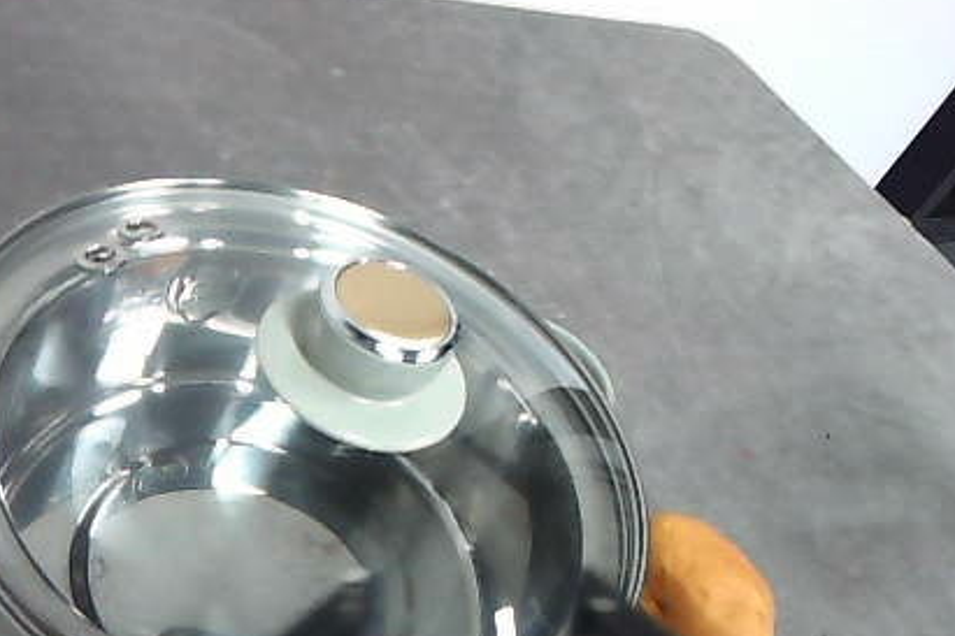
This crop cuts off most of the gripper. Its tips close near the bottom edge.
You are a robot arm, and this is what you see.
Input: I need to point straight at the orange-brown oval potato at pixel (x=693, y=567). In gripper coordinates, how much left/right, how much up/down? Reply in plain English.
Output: The alignment correction needed for the orange-brown oval potato at pixel (x=693, y=567) in the gripper's own frame is 9.9 centimetres to the right and 16.9 centimetres down.
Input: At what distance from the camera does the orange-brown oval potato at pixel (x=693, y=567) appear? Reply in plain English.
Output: Roughly 47.7 centimetres.
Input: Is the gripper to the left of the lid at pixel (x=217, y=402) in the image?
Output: No.
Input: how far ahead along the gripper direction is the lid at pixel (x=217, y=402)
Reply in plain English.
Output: The lid at pixel (x=217, y=402) is 28.8 centimetres ahead.
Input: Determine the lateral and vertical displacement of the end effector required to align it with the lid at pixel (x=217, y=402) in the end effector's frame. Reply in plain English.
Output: The alignment correction needed for the lid at pixel (x=217, y=402) in the gripper's frame is 10.5 centimetres to the left and 8.3 centimetres down.
